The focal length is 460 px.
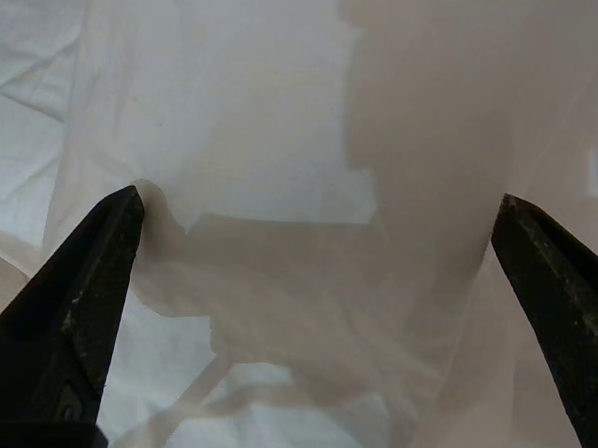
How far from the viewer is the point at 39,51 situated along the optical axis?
0.41 metres

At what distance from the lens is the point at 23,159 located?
39.2 cm

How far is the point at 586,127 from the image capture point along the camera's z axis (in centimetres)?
23.2

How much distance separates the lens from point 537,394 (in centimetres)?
23.6

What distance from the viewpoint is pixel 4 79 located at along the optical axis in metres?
0.41

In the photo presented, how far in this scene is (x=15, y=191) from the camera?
39.4cm

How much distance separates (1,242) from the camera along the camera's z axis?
408 mm

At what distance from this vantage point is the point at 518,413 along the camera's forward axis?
0.24m

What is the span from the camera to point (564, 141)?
236 mm
